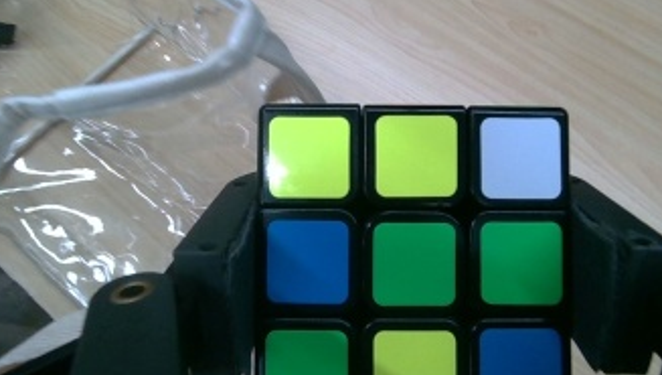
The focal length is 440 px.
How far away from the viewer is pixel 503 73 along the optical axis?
362 millimetres

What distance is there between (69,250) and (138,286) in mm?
322

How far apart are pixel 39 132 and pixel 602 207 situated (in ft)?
1.38

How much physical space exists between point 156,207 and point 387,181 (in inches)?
11.97

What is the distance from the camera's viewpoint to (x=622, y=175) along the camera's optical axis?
0.33 m

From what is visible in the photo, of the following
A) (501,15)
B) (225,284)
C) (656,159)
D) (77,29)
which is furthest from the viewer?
(77,29)

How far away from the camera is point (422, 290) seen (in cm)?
7.9

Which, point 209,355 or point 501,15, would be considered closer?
point 209,355

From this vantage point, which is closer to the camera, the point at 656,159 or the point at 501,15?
the point at 656,159

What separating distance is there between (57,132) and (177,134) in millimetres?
100

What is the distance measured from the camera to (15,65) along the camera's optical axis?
1.322ft

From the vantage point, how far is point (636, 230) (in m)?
0.07

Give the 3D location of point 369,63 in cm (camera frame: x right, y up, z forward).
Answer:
(3.4, 10.7, 37.5)

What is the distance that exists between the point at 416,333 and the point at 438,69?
325 millimetres

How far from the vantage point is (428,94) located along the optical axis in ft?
1.19

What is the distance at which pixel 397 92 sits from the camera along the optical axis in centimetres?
36.4

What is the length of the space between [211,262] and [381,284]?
3.0 centimetres

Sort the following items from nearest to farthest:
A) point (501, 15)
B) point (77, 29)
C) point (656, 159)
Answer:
point (656, 159) < point (501, 15) < point (77, 29)

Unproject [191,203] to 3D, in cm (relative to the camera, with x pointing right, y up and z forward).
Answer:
(-10.6, -1.2, 34.8)

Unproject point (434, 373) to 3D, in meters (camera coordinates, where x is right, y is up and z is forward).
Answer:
(0.018, -0.033, 0.078)

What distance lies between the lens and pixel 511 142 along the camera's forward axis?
79 mm

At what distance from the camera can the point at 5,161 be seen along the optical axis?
37.2cm

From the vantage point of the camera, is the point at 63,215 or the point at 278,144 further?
the point at 63,215
